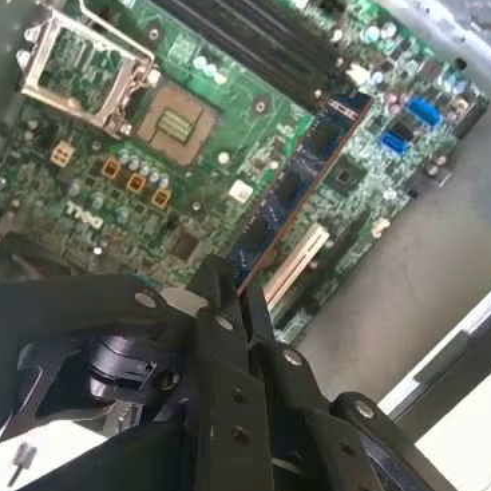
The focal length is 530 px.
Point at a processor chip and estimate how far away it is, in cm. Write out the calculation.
Location: (178, 123)
Edge pixels: (159, 152), (193, 96)
Span in the image = √((193 - 159)² + (152 - 96)²) = 66 px
Actual span ≈ 4.0 cm
Distance from the camera = focal length × actual span / span in the image = 530 × 4.0 / 66 = 32.1 cm
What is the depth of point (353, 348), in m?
0.338
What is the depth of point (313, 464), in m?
0.087
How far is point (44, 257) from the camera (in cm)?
31.0
